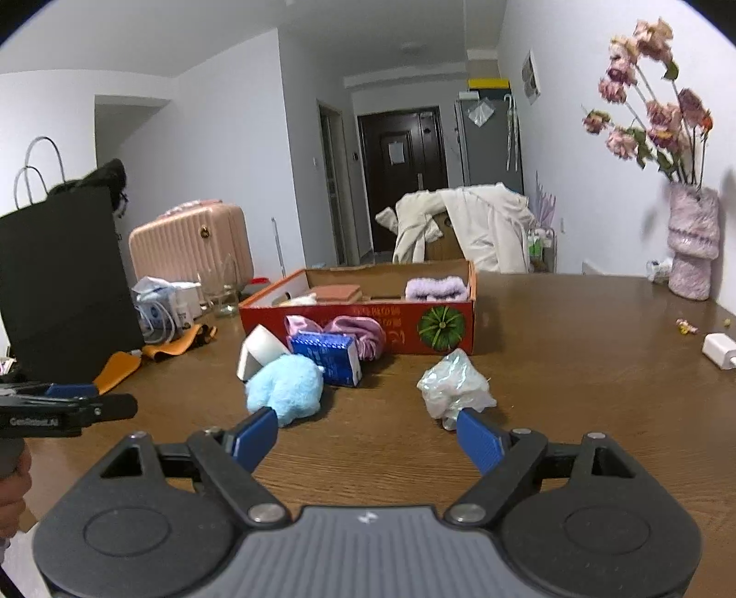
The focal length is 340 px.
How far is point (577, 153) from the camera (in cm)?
124.9
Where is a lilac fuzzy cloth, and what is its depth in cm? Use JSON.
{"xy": [436, 289], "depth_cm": 54.9}
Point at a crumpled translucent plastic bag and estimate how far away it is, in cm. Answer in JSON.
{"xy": [453, 385], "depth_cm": 27.4}
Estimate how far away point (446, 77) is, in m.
3.633
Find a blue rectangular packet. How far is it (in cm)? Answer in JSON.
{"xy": [328, 355], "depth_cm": 36.6}
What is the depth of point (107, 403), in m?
0.190
